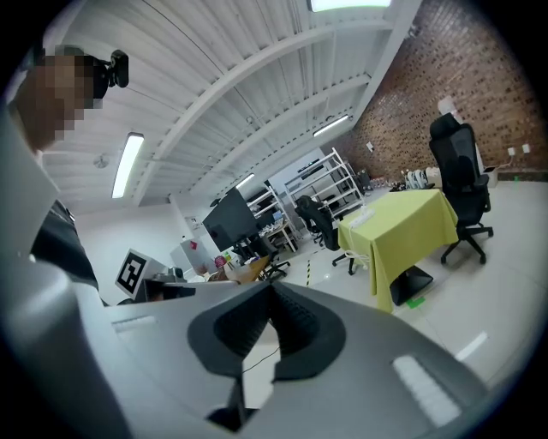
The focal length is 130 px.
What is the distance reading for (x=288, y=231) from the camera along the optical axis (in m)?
4.439

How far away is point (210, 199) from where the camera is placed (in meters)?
4.256

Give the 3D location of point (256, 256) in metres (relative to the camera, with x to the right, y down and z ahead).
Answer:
(-0.279, 0.677, 2.149)

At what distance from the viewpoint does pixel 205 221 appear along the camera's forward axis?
2.342 metres

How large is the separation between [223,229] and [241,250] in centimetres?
51.9

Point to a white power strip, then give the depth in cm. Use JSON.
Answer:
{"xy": [366, 215], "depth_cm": 83.3}

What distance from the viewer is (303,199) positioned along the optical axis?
62.97 inches

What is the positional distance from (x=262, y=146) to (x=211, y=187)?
2.120 m

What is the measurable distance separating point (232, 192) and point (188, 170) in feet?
5.719

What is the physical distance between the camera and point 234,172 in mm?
4026

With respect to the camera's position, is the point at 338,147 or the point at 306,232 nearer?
the point at 306,232

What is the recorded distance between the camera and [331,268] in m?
1.776

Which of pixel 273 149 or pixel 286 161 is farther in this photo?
pixel 286 161

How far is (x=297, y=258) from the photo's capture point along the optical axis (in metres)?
2.869

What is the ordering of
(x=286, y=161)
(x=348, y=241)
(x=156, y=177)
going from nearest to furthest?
(x=348, y=241) → (x=156, y=177) → (x=286, y=161)

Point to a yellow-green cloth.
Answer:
(408, 224)

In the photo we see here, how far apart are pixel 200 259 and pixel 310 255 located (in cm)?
227.6

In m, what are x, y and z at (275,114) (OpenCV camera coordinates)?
(0.056, -2.224, 2.359)

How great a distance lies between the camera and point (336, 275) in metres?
1.554
